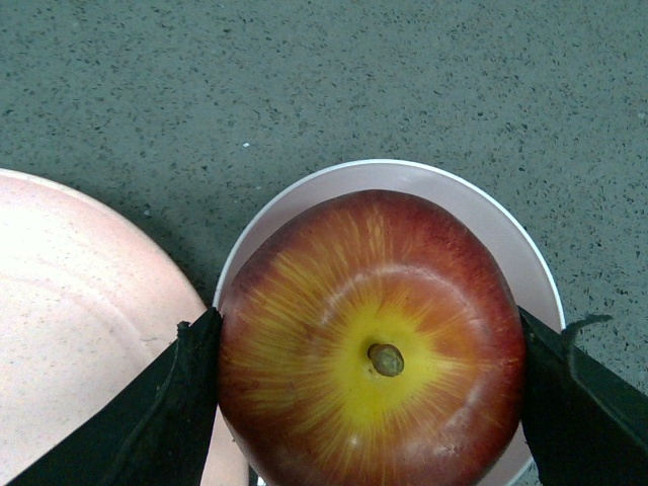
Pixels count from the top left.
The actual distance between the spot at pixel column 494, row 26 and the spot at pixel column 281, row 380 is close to 24.3 cm.
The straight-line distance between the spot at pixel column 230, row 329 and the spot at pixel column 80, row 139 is 14.9 cm.
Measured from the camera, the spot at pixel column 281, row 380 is 7.9 cm away.
